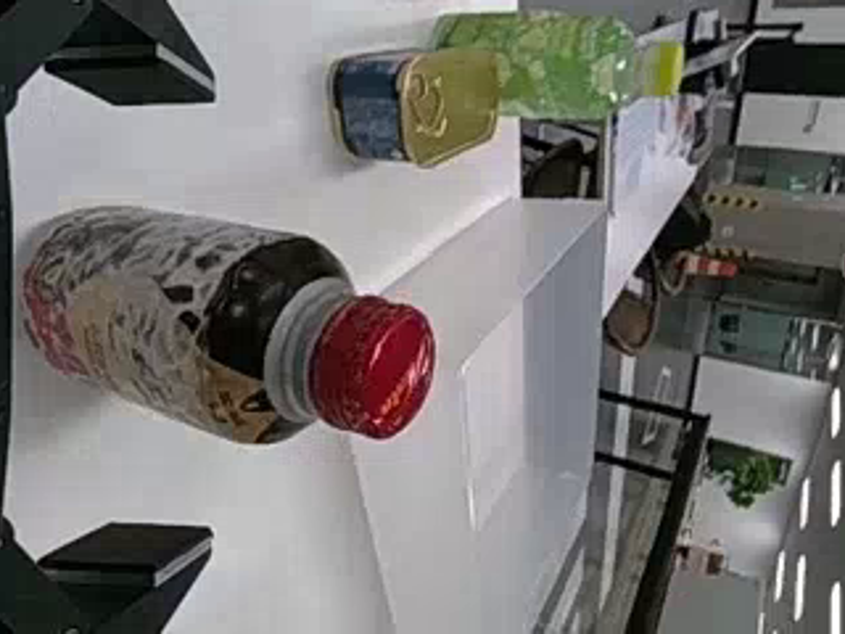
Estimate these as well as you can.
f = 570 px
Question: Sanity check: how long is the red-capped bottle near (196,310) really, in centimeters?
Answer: 13.0

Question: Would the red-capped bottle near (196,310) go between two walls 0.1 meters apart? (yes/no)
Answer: yes

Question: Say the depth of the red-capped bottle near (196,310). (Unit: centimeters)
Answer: 14.8

